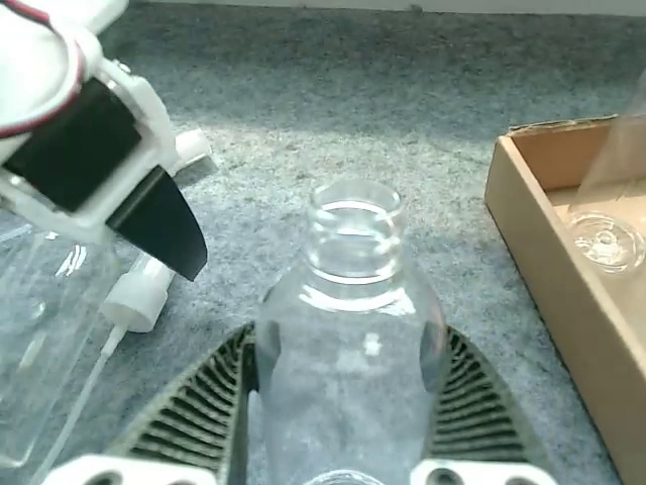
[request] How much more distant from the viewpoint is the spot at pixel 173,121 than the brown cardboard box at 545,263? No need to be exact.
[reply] about 11 centimetres
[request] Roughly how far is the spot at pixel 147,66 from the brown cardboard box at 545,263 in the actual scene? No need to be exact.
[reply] about 31 centimetres
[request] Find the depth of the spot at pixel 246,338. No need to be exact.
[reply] about 12 centimetres
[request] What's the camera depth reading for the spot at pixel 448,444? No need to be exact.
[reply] about 9 centimetres
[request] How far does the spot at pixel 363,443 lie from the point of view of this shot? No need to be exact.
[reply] about 11 centimetres
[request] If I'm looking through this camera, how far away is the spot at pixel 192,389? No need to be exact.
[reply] about 9 centimetres
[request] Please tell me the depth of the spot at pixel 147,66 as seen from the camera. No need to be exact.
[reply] about 34 centimetres
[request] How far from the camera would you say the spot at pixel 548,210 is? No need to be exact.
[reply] about 18 centimetres
